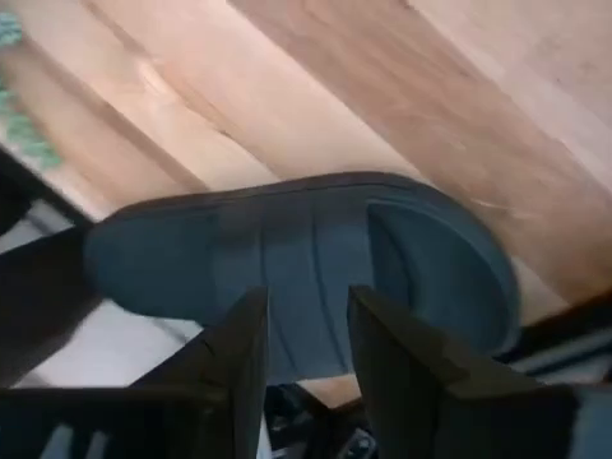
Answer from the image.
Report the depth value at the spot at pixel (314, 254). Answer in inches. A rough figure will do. 7 in
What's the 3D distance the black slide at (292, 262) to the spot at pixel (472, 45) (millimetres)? 109 mm
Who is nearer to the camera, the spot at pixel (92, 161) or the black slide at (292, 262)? the black slide at (292, 262)
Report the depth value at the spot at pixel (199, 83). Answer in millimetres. 203 mm
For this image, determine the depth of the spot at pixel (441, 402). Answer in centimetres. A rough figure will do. 6 cm
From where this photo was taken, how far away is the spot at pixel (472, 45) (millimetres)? 158 mm
